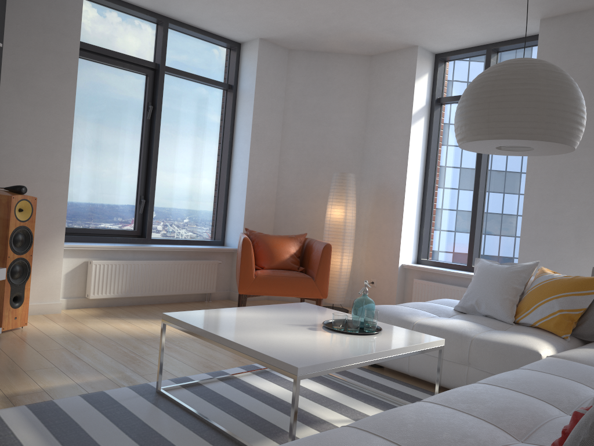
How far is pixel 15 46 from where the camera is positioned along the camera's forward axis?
416cm

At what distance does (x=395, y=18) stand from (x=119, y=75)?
2811mm

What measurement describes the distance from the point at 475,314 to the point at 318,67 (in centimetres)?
362

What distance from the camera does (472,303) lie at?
373 cm

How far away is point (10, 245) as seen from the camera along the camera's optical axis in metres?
3.71

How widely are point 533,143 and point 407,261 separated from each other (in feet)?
11.5

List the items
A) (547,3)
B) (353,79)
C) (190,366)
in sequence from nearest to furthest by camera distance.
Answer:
(190,366)
(547,3)
(353,79)

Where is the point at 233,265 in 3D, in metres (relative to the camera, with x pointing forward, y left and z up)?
(5.96, 0.74, -0.49)

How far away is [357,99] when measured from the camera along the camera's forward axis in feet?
20.1

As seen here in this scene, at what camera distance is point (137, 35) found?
17.5ft

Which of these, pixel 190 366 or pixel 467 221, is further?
pixel 467 221

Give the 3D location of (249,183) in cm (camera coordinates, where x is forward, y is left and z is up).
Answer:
(587, 55, 45)

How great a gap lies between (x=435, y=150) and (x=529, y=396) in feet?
14.0

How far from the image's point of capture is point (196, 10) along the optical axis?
5.16 meters

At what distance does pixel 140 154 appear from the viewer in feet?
17.9

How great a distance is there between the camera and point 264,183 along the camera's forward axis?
237 inches

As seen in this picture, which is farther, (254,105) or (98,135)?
(254,105)

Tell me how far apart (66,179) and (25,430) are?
2.74 m

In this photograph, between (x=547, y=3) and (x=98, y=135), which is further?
(x=98, y=135)

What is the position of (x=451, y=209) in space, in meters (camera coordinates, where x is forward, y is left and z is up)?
(5.76, -1.72, 0.15)

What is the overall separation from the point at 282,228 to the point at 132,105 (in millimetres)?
2162

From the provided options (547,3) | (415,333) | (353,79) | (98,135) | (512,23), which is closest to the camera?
(415,333)

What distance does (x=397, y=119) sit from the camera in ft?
19.0
